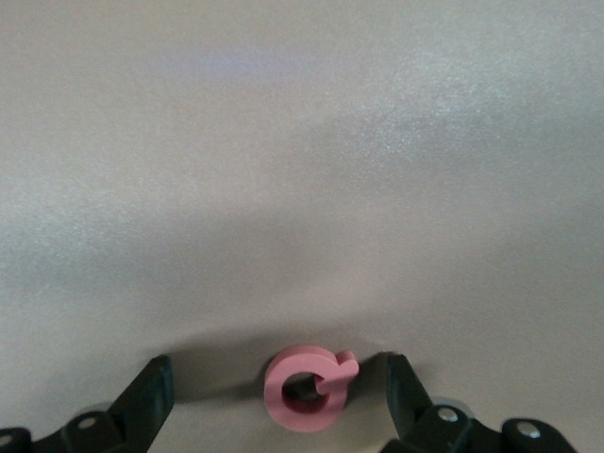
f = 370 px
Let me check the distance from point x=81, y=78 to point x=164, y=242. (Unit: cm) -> Approx. 6.6 cm.
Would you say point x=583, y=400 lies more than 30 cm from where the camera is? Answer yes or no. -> No.
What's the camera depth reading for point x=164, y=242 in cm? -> Approx. 14.1 cm.
